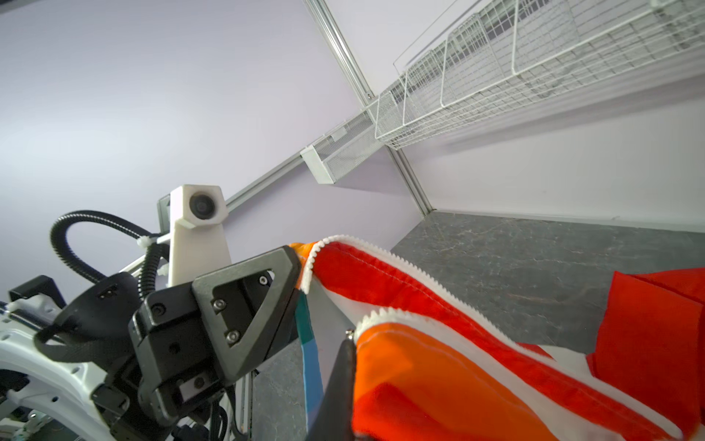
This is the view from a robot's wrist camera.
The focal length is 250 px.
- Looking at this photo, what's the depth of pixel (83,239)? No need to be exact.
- Pixel (83,239) sits about 56 cm away.
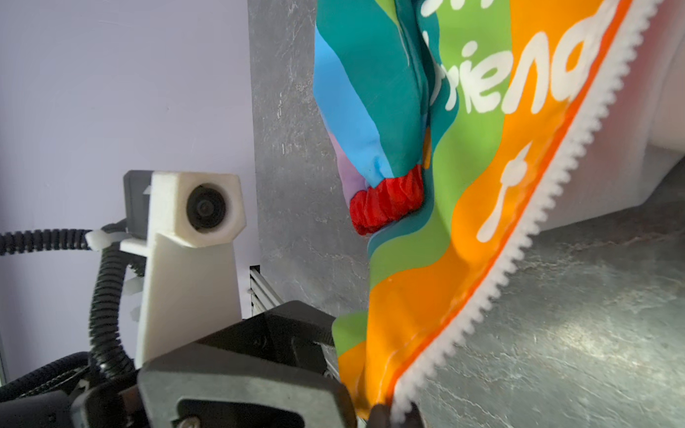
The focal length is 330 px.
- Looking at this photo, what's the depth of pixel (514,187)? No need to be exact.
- Pixel (514,187) sits about 9 cm away.
